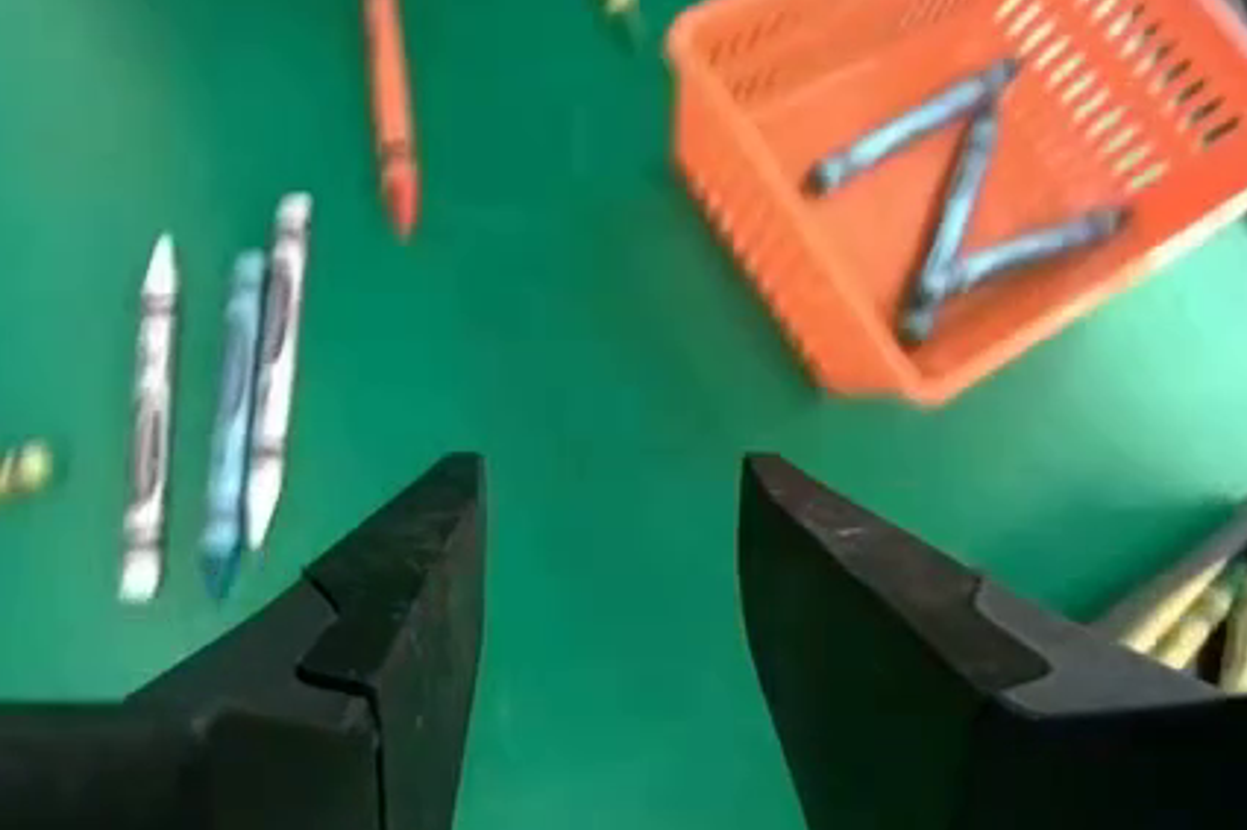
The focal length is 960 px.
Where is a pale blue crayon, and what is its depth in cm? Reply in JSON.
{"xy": [224, 532], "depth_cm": 23.4}
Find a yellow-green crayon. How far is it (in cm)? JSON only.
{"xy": [7, 473], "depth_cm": 23.1}
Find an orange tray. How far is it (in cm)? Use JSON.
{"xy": [1163, 121], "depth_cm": 28.5}
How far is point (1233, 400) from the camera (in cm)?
29.3
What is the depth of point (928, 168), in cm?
30.0
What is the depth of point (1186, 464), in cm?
28.4
